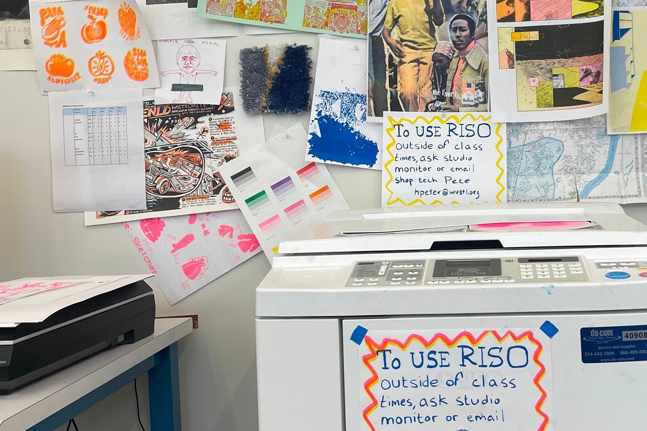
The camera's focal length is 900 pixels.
Which one is closer up, the printer lid seen at (471, 229) or the risograph printer seen at (486, 361)? Tell me briefly.
Going with the risograph printer.
What is the distance between the camera and the printer control panel seen at (465, 272)? Answer in a sentence.
It's roughly 1.31 metres from the lens.
Not the pixel distance, the real one: how far is the point at (607, 141) from the pink paper on printer seen at (534, 226)? Answer in a sentence.
That's roughly 0.53 metres.
Looking from the camera, how much further away is the point at (349, 101) than the pink paper on printer seen at (534, 226)? Tell me briefly.
0.50 metres.
What's the range from the camera to the point at (390, 23)? Tell me briefly.
1.93 metres, roughly.
Depth estimate for the point at (43, 195), please. Tell me briefly.
Close to 2.03 metres.
I want to know how far the point at (607, 141) is from the camera. Tell me briefly.
1.90 metres from the camera.
